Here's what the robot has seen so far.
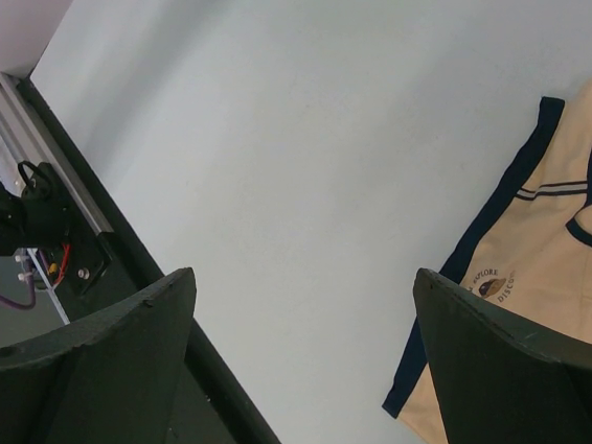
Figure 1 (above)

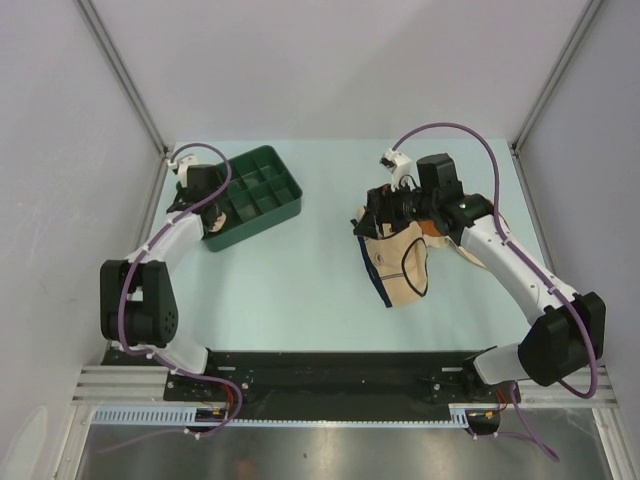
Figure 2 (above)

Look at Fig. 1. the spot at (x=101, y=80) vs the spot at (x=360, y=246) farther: the spot at (x=101, y=80)
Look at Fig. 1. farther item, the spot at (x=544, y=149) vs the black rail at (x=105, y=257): the black rail at (x=105, y=257)
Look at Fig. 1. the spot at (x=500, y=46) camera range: 0.33 m
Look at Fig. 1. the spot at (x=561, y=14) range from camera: 0.31 m
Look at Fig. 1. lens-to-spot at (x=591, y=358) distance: 0.07 m
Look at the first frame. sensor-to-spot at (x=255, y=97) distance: 0.44 m
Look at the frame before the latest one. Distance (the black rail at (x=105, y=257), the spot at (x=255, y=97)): 0.27 m
